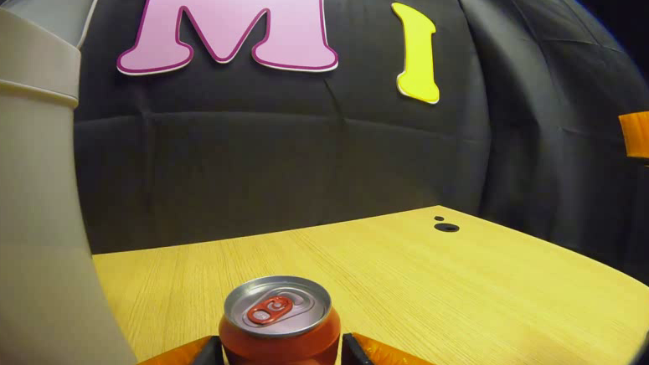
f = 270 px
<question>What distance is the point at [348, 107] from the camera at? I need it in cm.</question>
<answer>Approximately 48.8 centimeters</answer>
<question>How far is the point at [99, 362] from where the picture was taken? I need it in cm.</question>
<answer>Approximately 9.1 centimeters</answer>
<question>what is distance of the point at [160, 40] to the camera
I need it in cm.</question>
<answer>Approximately 29.9 centimeters</answer>
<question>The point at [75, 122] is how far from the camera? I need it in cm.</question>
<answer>Approximately 26.9 centimeters</answer>
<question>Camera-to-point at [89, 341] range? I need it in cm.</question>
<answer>Approximately 9.1 centimeters</answer>
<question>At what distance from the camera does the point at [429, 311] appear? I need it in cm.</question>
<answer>Approximately 26.2 centimeters</answer>
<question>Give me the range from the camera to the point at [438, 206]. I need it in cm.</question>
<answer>Approximately 71.4 centimeters</answer>
